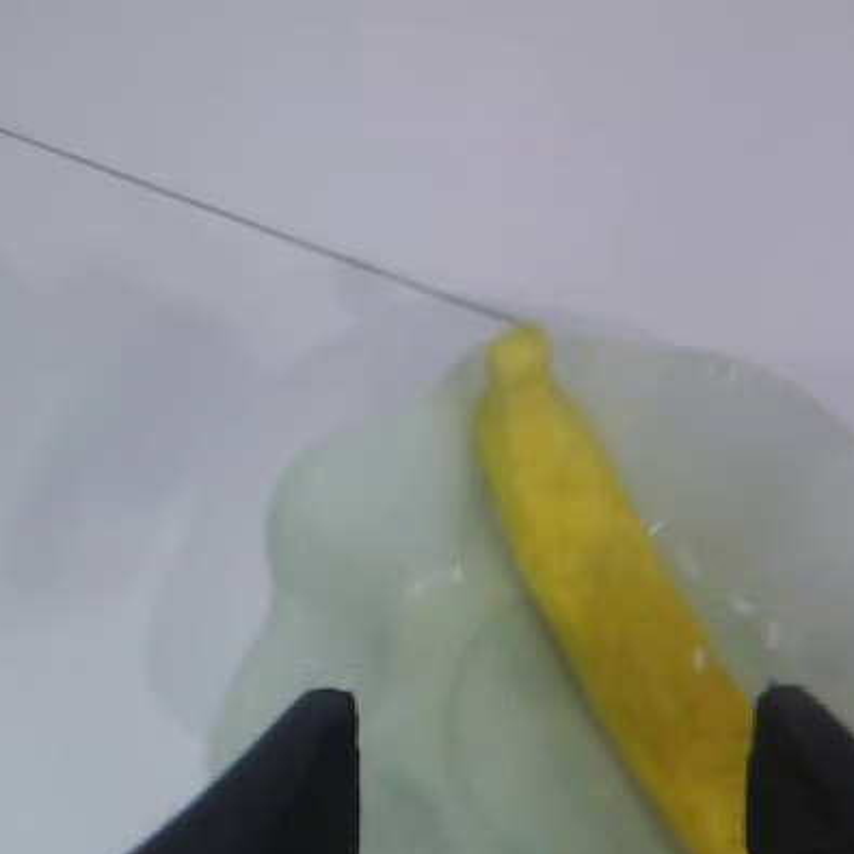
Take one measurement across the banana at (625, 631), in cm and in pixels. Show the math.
Actual size ≈ 3.8 cm
Edge pixels: (569, 663), (684, 599)
Size in the image = √((684 - 569)² + (663 - 599)²) = 132 px
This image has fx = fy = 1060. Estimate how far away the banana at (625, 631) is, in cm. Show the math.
Distance from the camera = focal length · actual size / size in the image = 1060 · 3.8 / 132 = 30.5 cm
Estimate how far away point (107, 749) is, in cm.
28.2
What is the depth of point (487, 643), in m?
0.319
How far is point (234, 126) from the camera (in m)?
0.354
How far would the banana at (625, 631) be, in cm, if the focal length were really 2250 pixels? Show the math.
Distance from the camera = focal length · actual size / size in the image = 2250 · 3.8 / 132 = 64.8 cm
